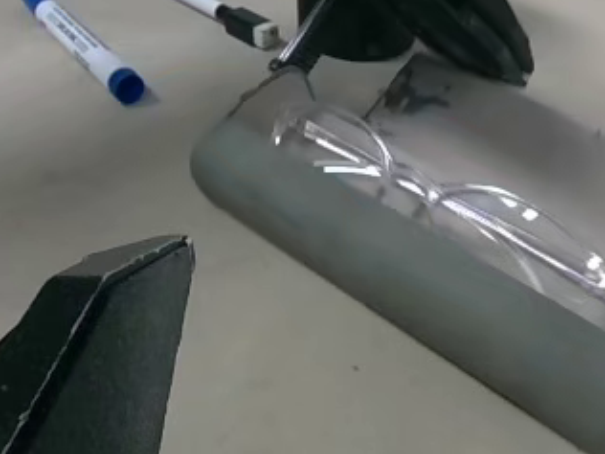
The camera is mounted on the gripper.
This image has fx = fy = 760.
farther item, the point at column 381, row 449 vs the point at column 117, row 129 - The point at column 117, row 129.
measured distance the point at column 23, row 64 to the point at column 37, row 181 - 9.6 cm.
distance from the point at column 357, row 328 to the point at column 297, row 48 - 10.6 cm.
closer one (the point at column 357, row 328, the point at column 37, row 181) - The point at column 357, row 328.
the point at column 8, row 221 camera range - 24.9 cm.
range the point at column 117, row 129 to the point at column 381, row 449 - 17.2 cm.
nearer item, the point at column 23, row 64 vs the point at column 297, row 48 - The point at column 297, row 48.
